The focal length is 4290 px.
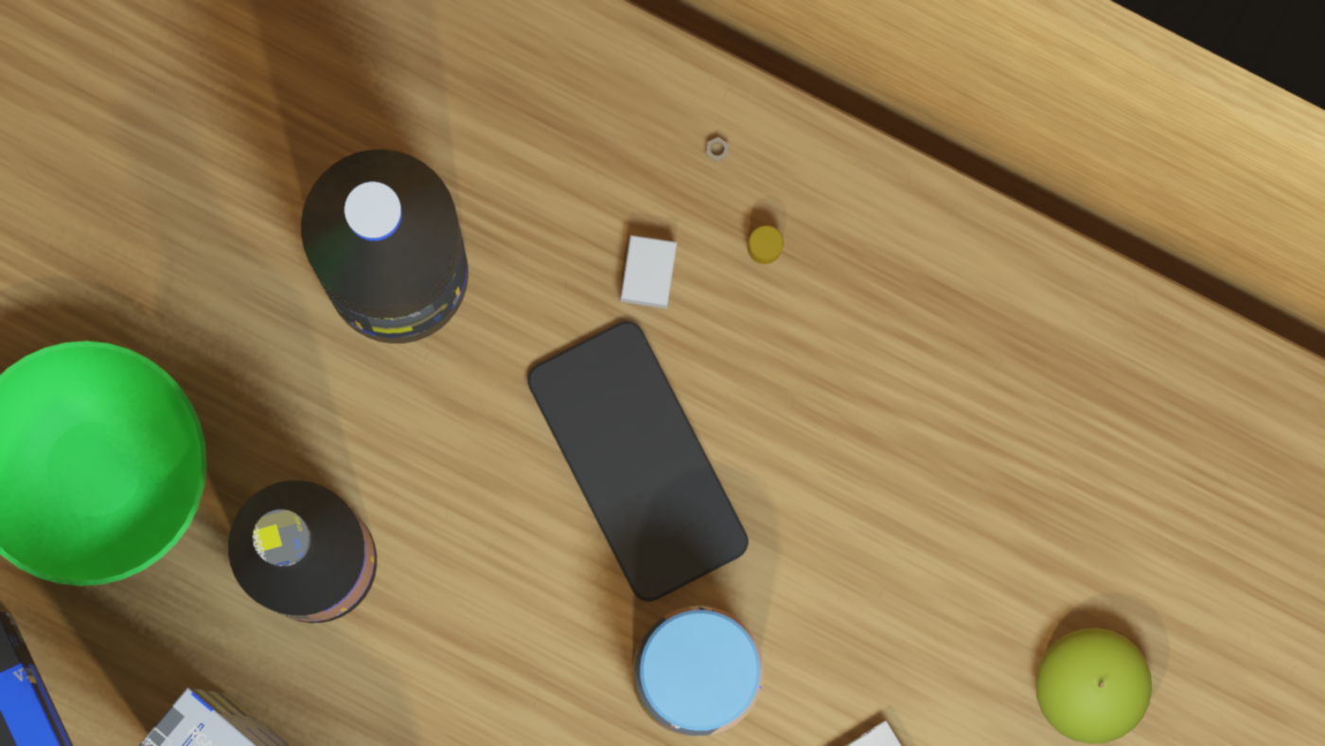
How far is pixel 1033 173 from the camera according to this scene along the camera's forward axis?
265.3 cm

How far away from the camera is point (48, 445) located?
8.567 ft

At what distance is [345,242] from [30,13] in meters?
0.387

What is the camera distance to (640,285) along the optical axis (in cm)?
261.0

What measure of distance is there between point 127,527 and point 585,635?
0.286 metres

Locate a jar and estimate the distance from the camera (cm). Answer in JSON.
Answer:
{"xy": [697, 671], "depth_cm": 246.2}

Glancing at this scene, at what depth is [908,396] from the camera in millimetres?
2629

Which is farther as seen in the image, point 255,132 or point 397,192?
point 255,132

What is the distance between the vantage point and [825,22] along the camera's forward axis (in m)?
2.516

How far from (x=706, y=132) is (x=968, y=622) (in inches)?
13.44

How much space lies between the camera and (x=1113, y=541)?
8.607 ft

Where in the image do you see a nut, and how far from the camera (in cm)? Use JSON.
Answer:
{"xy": [711, 154], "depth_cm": 263.2}

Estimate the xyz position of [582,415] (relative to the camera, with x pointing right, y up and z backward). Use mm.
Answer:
(-49, -26, -2616)

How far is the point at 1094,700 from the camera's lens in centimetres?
255.2

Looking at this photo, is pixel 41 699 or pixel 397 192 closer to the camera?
pixel 397 192

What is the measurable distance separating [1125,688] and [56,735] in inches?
25.04

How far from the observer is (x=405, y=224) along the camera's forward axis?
7.702 ft

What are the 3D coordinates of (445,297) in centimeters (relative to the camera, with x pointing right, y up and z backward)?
(-12.7, 4.4, -250.4)
